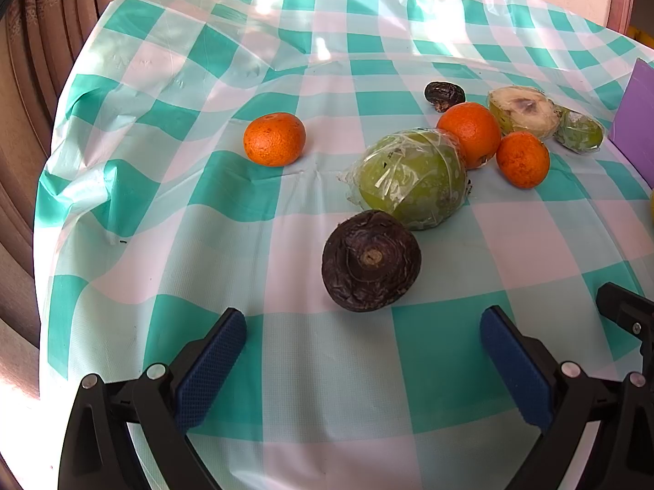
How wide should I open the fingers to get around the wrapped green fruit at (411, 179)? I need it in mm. 64 mm
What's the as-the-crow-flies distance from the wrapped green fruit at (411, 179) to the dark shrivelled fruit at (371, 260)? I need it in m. 0.047 m
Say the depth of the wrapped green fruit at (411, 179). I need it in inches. 5.2 in
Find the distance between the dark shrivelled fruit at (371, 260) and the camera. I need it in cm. 11.0 cm
